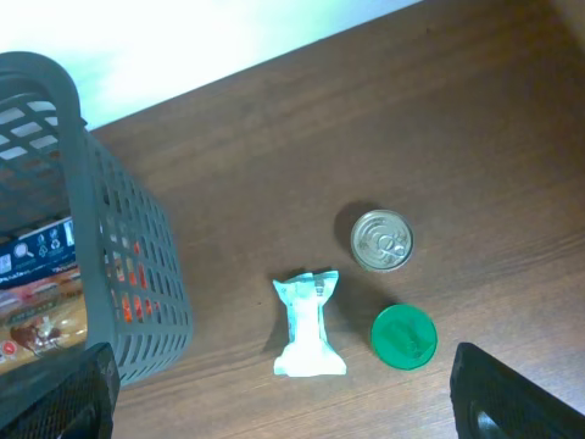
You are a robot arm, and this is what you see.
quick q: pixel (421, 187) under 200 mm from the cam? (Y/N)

N

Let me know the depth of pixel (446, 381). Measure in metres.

0.460 m

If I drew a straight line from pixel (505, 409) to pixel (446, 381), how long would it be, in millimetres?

438 mm

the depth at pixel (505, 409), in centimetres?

7.4 cm

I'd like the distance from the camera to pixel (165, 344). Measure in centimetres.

39.7 cm

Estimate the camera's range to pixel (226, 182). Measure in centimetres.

56.7 cm

